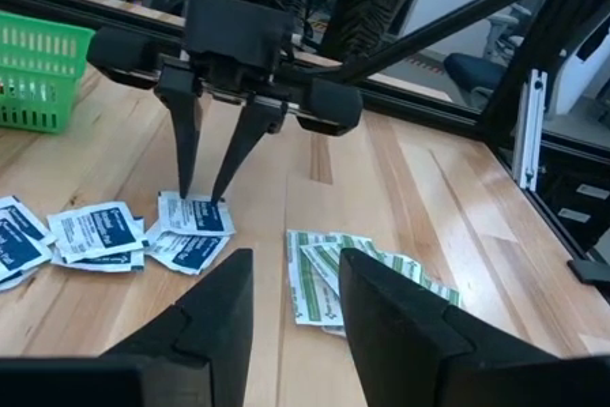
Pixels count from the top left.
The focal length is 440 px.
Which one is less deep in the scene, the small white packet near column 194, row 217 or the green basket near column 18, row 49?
The small white packet, I think.

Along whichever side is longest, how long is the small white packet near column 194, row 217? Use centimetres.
Maybe 5.0 cm.

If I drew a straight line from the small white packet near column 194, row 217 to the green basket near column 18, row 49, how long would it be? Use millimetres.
approx 240 mm

